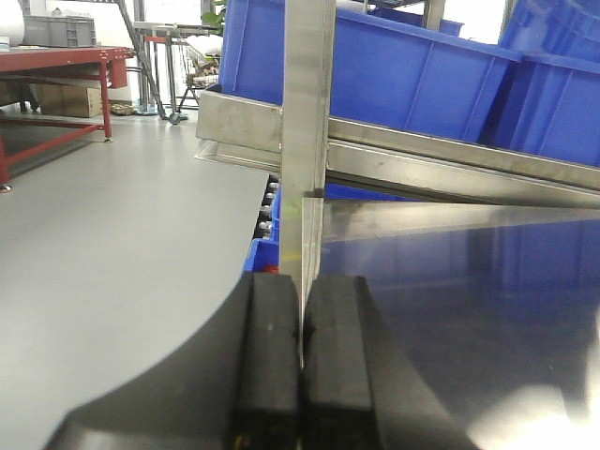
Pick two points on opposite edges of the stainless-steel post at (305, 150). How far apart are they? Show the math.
Physical size ≈ 5.9 cm
Endpoints: (282, 149), (326, 151)
Apparent size = sqrt((326 - 282)^2 + (151 - 149)^2) = 44 px
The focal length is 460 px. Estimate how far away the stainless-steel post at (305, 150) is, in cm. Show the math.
Depth = focal length * physical size / apparent size = 460 * 5.9 / 44 = 61.7 cm
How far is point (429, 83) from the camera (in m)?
0.73
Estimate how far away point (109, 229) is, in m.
2.17
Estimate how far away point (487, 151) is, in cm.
66.9
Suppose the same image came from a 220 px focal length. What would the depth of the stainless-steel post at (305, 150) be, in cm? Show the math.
Depth = focal length * physical size / apparent size = 220 * 5.9 / 44 = 29.5 cm
